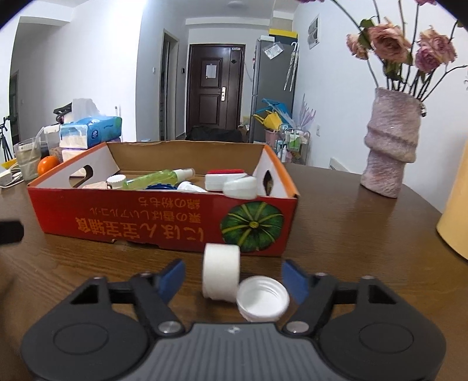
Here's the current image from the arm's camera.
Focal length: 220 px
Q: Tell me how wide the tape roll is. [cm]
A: 2.7
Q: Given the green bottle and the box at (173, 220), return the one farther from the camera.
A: green bottle
